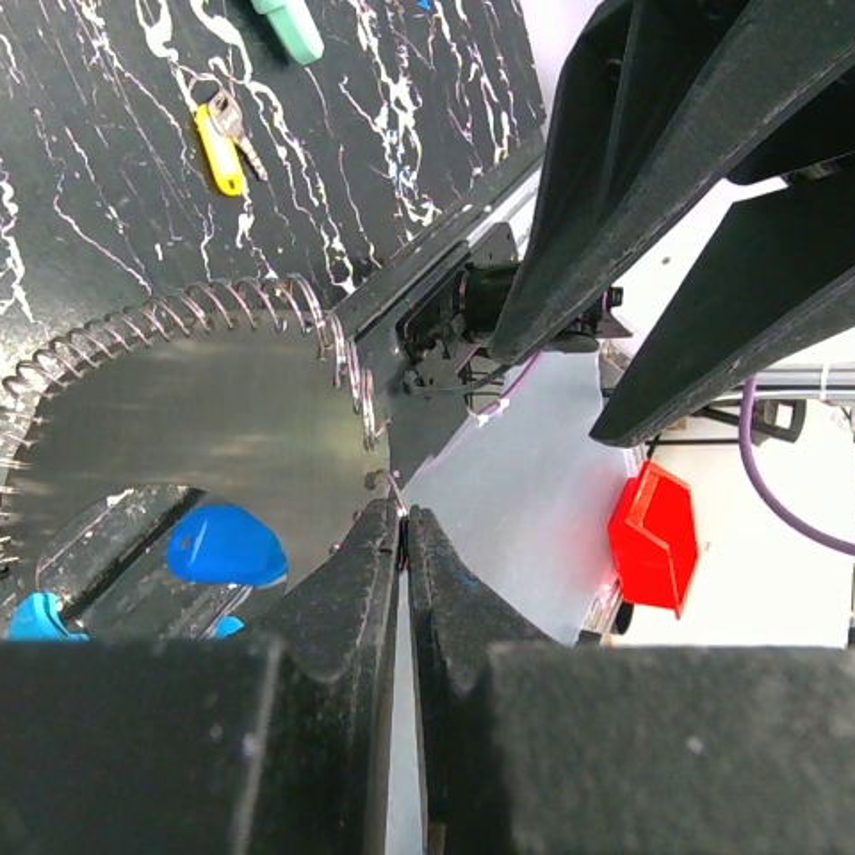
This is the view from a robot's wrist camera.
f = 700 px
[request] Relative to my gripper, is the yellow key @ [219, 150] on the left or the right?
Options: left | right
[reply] left
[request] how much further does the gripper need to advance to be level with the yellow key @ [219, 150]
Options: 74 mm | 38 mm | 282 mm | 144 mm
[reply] 282 mm
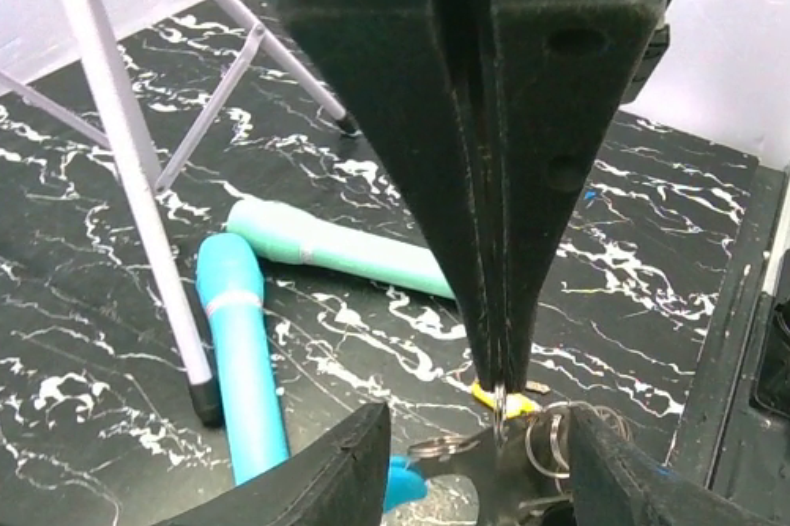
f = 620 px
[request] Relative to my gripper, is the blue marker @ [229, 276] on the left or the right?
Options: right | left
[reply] left
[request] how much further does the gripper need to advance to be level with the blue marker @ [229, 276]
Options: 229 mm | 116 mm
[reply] 229 mm
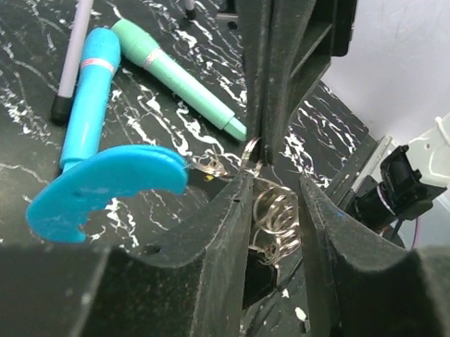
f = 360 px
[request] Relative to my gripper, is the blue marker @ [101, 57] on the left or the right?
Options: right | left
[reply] left
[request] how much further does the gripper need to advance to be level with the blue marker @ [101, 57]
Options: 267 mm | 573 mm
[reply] 267 mm
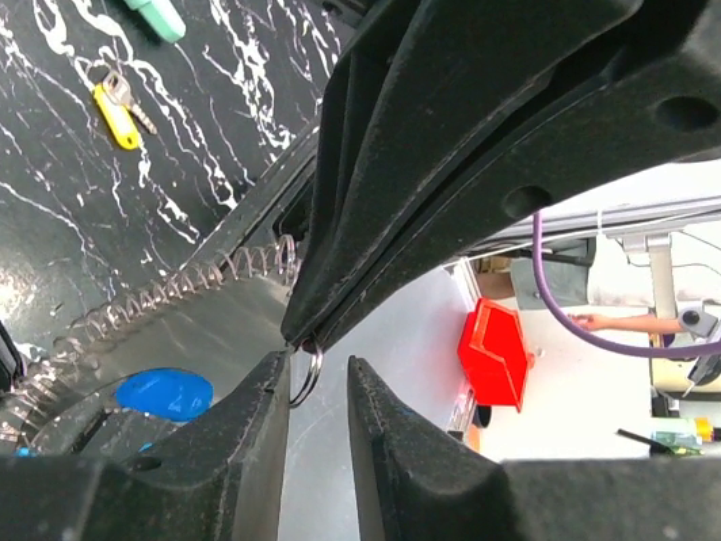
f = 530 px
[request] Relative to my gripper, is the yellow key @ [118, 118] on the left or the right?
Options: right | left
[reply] left
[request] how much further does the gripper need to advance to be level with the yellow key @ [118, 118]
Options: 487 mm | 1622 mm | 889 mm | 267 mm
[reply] 267 mm
